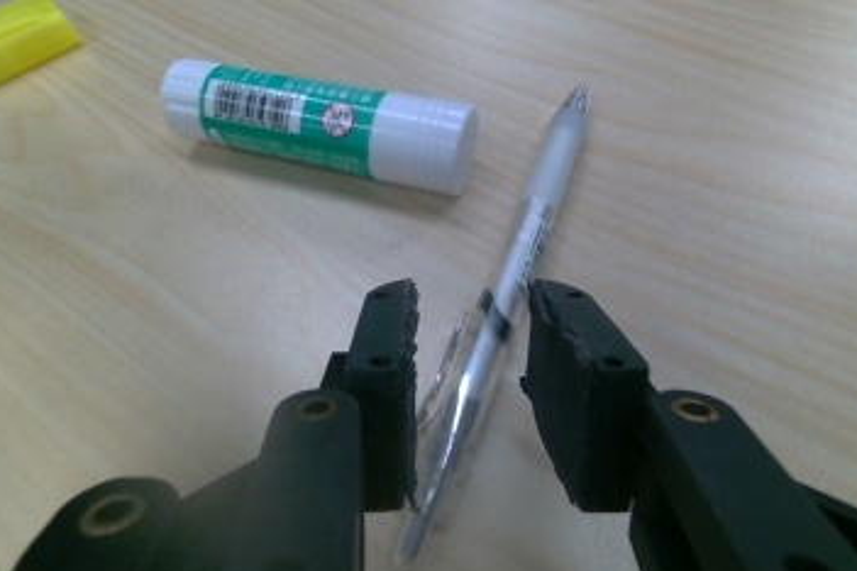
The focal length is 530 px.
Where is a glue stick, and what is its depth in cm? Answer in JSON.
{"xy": [394, 137], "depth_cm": 14.5}
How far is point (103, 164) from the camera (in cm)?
18.1
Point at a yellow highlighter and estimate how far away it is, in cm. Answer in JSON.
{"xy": [15, 35], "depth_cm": 20.0}
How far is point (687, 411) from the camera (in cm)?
7.1
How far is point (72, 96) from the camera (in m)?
0.20
